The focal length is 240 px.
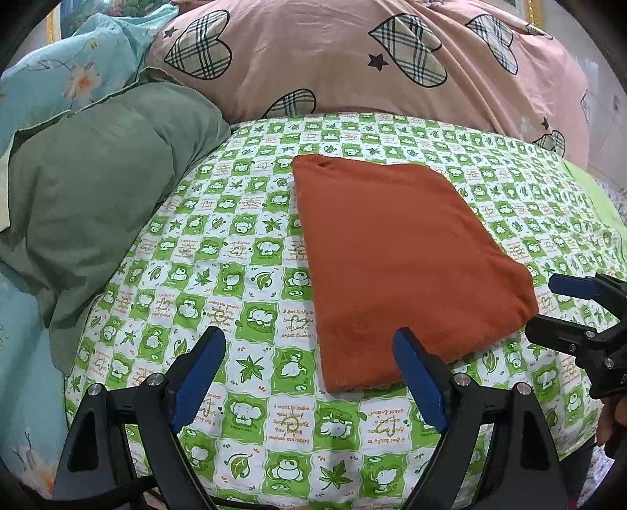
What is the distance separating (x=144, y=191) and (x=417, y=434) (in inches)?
18.98

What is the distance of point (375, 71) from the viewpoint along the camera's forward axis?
0.394 m

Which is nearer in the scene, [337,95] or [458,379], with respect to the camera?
[458,379]

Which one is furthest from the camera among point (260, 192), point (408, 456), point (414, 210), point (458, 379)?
point (260, 192)

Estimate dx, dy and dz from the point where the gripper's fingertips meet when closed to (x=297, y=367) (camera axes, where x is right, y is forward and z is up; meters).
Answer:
(-0.010, 0.071, -0.057)

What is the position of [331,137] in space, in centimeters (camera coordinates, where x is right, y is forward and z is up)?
(4.6, 43.9, 25.3)

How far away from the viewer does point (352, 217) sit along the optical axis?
26.0 centimetres

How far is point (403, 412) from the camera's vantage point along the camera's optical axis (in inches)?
6.45

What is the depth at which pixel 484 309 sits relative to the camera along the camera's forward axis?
0.187 meters

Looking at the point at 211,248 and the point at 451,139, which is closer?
the point at 211,248

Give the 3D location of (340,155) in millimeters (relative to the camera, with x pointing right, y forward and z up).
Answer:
(57, 407, 195)

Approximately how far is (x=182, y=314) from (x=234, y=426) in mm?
136

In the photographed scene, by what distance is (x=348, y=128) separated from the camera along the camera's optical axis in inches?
18.24

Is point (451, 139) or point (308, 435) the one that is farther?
point (451, 139)

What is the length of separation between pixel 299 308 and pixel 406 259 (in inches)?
4.60

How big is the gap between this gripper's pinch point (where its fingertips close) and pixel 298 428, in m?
0.105

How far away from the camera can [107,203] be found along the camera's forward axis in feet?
0.850

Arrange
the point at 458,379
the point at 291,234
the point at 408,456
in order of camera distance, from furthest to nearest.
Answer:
the point at 291,234 → the point at 408,456 → the point at 458,379

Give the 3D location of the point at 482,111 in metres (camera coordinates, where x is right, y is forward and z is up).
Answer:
(0.447, 0.409, 0.391)

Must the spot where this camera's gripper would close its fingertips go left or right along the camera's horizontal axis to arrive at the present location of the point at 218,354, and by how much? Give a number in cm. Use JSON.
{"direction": "left", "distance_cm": 4.3}

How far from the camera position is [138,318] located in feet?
0.782

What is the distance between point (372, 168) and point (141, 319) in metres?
0.378

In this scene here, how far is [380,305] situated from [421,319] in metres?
0.039

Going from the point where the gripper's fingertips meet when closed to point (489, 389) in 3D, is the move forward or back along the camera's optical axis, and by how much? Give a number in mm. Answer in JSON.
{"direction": "back", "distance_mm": 70}

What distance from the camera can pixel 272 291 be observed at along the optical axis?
0.835 feet

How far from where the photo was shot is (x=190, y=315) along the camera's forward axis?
9.44 inches

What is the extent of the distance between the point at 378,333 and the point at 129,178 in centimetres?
40.7
